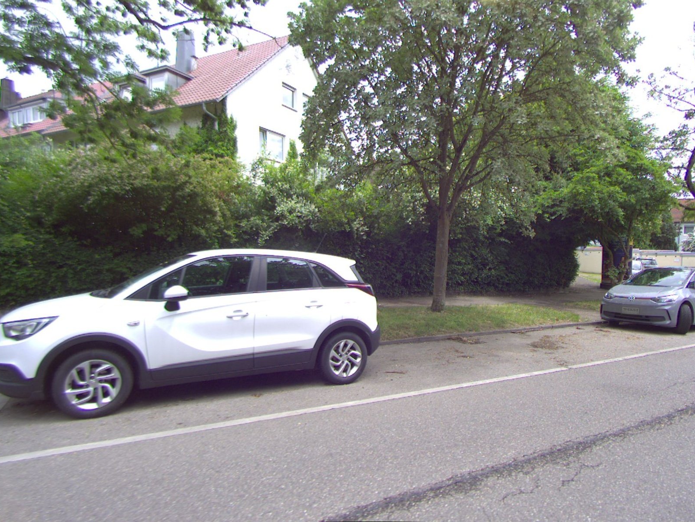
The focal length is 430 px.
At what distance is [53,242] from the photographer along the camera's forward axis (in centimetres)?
977

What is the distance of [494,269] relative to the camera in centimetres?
1577

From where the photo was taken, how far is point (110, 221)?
10.8 meters

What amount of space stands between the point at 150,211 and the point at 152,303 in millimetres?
7517

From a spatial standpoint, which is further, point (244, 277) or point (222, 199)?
point (222, 199)

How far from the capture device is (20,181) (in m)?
9.64

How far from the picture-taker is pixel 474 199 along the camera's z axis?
13597mm

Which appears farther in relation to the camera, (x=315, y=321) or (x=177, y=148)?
(x=177, y=148)

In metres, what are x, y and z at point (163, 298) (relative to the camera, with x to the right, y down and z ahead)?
(-1.83, 0.36, 4.40)

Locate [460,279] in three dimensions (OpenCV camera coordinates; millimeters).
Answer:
(4192, 653, 15551)

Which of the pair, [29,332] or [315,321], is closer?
[29,332]

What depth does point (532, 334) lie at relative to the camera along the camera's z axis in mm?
8693

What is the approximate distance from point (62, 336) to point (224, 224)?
25.8 feet

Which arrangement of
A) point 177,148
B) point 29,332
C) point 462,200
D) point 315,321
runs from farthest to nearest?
point 462,200, point 177,148, point 315,321, point 29,332

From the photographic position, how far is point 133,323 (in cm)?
422

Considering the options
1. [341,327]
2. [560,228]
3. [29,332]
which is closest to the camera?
[29,332]

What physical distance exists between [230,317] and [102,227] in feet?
24.5

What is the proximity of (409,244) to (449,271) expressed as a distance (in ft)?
6.36

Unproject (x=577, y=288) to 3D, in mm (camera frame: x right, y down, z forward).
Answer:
(10724, 1211, 19267)

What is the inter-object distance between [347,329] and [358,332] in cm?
17

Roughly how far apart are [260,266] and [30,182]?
803cm

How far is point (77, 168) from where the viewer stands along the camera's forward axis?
10.2 m

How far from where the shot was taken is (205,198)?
10919 millimetres
